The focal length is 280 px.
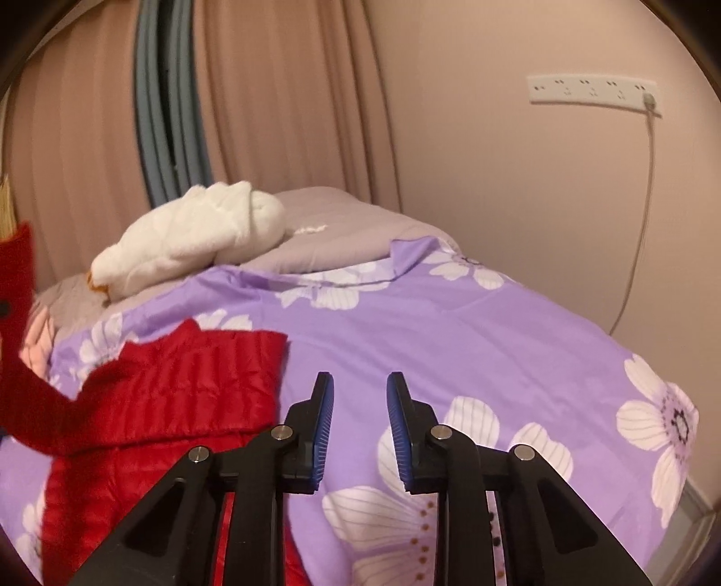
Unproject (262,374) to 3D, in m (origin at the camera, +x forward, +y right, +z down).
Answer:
(0.292, -0.109, 0.071)

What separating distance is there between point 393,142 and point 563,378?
1.355m

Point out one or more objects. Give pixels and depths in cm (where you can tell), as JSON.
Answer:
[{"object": "power strip", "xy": [595, 90]}, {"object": "grey pillow", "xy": [343, 239], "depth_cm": 58.4}, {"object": "bedspread", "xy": [473, 343], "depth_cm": 31.8}, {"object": "raised sleeve", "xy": [18, 325]}, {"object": "jacket", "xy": [171, 397], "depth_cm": 26.1}, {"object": "white plush toy", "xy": [194, 235], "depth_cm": 49.9}]

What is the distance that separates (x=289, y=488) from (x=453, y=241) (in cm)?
64.0

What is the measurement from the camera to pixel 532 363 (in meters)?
0.270

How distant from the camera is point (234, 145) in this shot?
0.976m

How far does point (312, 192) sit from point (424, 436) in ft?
3.709

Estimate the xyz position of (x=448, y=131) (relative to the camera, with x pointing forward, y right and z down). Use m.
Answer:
(0.865, 0.338, -0.682)

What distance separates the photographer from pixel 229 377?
294 millimetres

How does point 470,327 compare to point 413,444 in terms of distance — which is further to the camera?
point 470,327

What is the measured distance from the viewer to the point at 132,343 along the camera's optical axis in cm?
37.8

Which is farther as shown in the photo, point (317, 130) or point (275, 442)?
point (317, 130)

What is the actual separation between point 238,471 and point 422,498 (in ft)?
0.577

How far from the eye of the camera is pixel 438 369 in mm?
292

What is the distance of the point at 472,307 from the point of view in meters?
0.380

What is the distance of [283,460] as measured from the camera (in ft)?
0.230

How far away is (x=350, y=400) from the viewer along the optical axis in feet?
0.909

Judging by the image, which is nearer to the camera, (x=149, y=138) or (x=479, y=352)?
(x=479, y=352)
